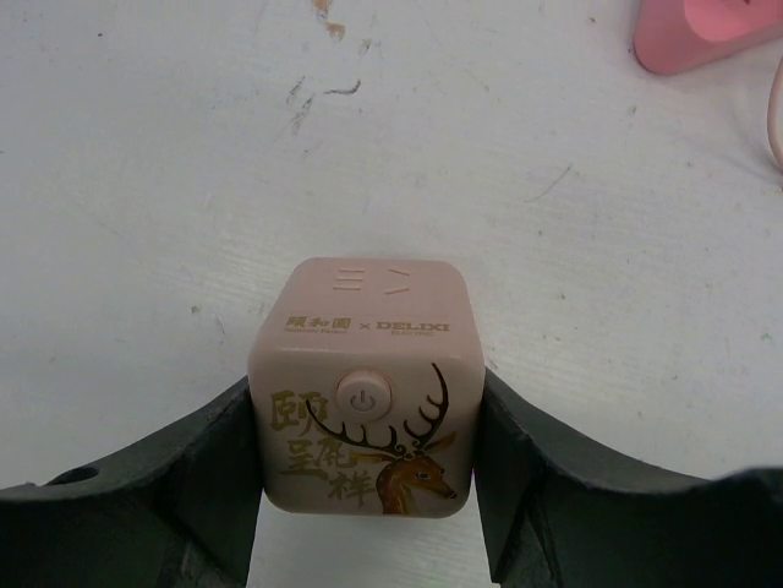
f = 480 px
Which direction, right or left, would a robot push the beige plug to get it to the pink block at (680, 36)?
right
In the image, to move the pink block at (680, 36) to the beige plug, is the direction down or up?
down
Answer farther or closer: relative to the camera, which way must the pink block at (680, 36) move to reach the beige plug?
closer
